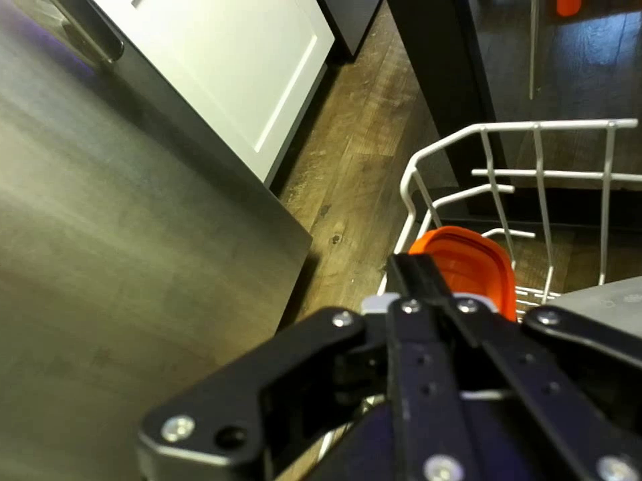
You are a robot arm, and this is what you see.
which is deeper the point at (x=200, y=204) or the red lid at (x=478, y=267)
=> point at (x=200, y=204)
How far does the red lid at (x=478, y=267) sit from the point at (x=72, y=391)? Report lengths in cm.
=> 65.2
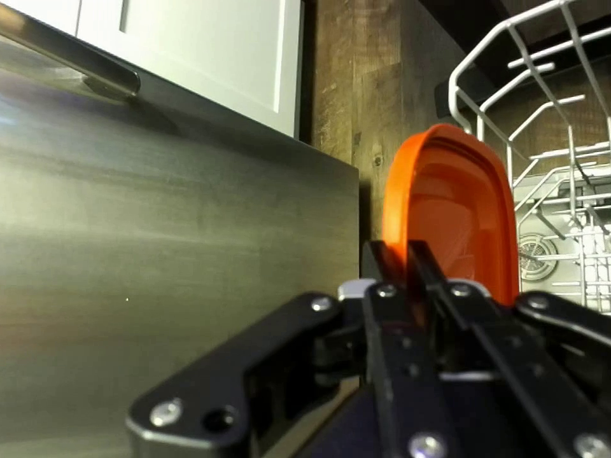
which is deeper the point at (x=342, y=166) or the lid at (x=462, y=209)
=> point at (x=342, y=166)
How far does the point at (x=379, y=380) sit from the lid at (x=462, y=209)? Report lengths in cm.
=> 16.4
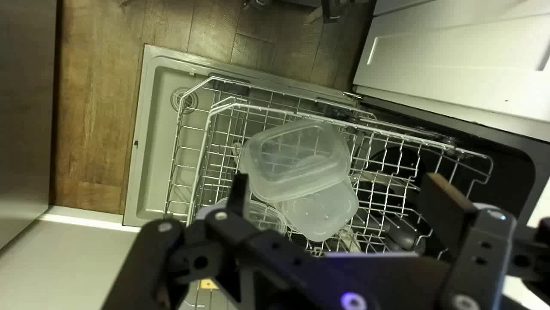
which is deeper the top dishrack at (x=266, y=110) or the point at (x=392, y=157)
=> point at (x=392, y=157)
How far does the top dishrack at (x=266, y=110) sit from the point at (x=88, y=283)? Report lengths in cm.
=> 75.5
